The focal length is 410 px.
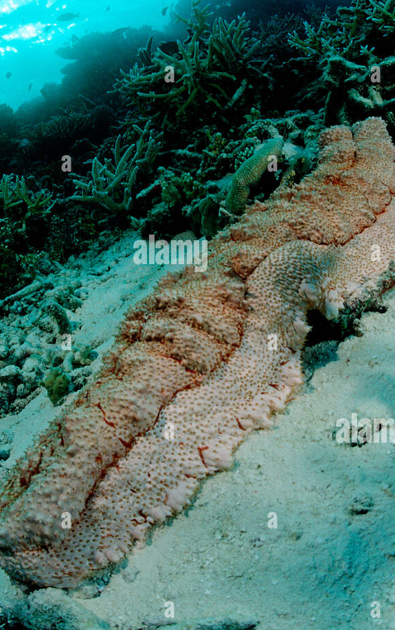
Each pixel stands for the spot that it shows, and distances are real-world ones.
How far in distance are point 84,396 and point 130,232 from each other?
3859 mm

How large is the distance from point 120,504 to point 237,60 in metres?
6.68

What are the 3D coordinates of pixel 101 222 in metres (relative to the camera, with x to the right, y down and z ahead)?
(-1.50, -1.46, 6.21)

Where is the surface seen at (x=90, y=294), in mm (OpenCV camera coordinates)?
(-1347, -270, 5063)

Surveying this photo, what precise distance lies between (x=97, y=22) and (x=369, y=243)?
71029mm

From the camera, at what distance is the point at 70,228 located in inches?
249

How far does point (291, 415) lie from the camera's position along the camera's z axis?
109 inches

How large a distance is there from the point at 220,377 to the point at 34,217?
5.05 meters

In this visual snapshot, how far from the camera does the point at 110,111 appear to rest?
9711 mm

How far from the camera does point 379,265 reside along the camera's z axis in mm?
3419

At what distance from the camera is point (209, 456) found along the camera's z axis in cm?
248

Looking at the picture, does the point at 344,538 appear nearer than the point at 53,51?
Yes

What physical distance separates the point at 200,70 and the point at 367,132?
10.6 ft

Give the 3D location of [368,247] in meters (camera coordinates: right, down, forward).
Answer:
(1.38, -0.57, 3.41)

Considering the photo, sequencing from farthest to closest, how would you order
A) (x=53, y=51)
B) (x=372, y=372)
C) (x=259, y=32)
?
(x=53, y=51) → (x=259, y=32) → (x=372, y=372)

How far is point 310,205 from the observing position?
11.2ft

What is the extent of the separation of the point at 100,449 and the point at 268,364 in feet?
3.87

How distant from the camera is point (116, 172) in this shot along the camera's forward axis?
6079 millimetres

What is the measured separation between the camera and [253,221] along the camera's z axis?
3399 mm

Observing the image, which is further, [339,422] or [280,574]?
[339,422]

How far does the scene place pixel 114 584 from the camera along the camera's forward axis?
7.27 feet

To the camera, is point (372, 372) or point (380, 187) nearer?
point (372, 372)

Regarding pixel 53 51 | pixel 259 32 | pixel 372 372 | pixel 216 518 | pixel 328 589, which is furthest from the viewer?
pixel 53 51
